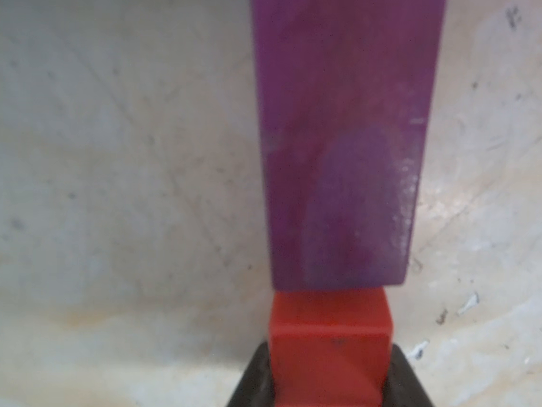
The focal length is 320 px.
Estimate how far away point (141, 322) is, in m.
0.083
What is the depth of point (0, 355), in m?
0.083
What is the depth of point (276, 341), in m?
0.069
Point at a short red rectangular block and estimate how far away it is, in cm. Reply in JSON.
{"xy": [328, 318], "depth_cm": 7.0}
